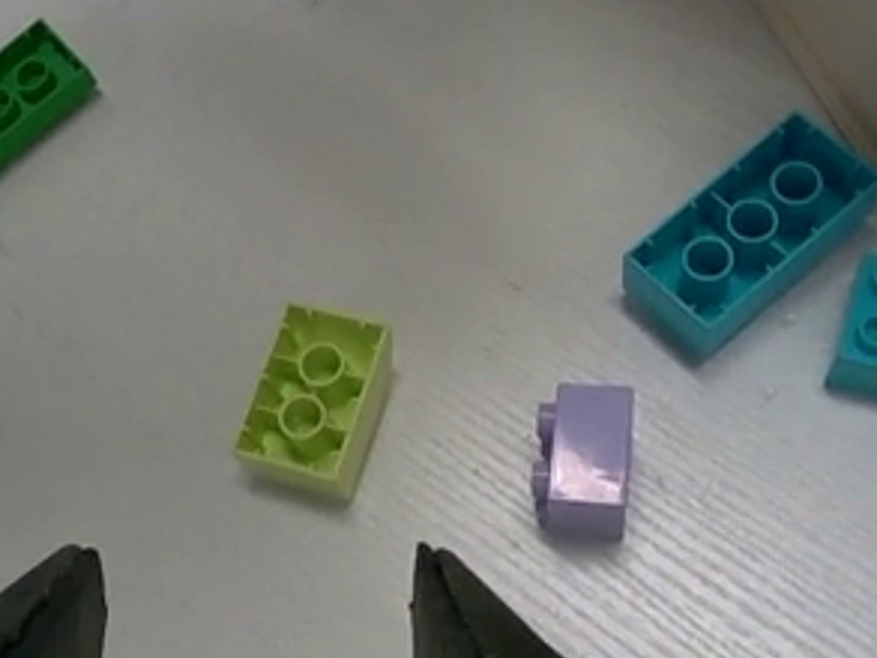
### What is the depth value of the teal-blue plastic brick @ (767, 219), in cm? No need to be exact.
31 centimeters

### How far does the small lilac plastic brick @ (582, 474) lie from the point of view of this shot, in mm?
290 millimeters

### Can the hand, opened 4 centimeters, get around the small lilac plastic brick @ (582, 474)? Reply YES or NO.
YES

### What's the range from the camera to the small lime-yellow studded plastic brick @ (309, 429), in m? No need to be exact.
0.33 meters

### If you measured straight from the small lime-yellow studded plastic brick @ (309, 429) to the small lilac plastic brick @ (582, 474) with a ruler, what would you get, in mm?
80 millimeters

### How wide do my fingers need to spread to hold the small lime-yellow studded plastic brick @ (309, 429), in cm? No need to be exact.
4 centimeters

